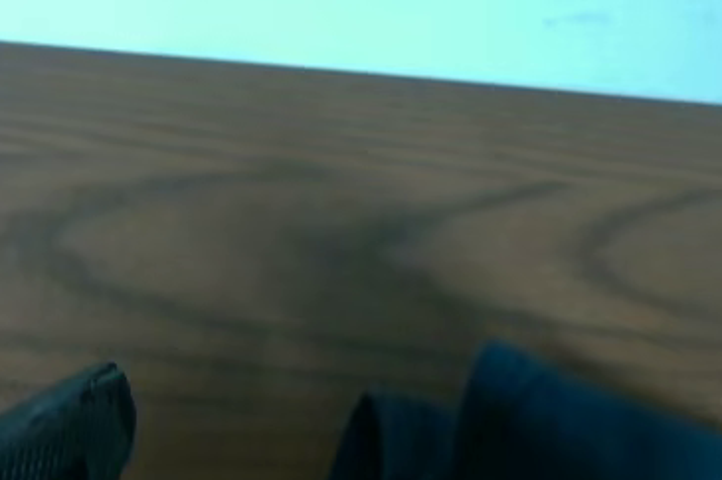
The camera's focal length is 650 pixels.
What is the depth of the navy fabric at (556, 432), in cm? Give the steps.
Real span ≈ 12.4 cm
Edge pixels: (347, 432), (713, 432)
Apparent span = 713 − 347 = 366 px
Depth = focal length × real span ÷ apparent span = 650 × 12.4 ÷ 366 = 22.0 cm
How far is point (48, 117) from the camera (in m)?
0.253
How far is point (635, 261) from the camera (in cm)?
26.8
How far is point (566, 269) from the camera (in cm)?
25.8
